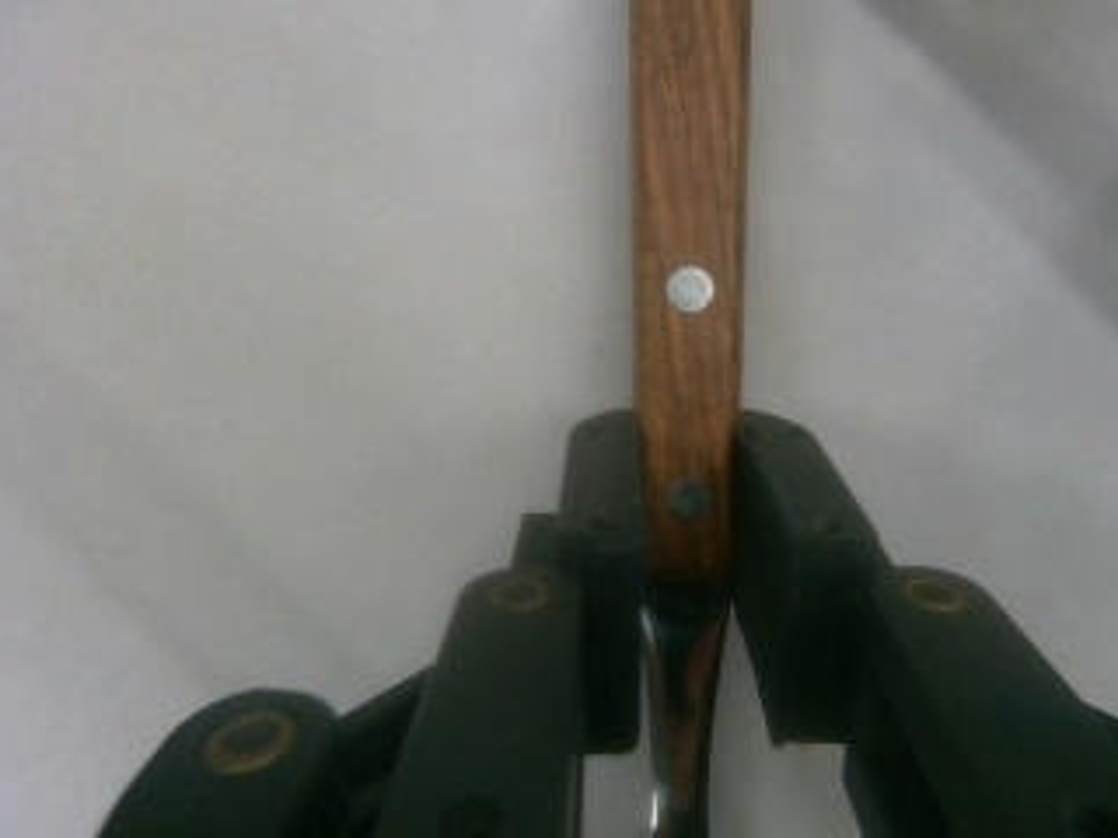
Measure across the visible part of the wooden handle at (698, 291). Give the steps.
True size ~ 1.2 cm
Endpoints: (637, 291), (742, 291)
Size in pixels = 742 - 637 = 105 px
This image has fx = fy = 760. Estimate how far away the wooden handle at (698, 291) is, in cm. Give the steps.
Distance from the camera = focal length * true size / size in pixels = 760 * 1.2 / 105 = 8.7 cm
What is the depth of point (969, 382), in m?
0.114
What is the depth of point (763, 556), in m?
0.079
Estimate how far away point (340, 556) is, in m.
0.117
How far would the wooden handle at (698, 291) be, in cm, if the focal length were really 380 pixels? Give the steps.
Distance from the camera = focal length * true size / size in pixels = 380 * 1.2 / 105 = 4.3 cm
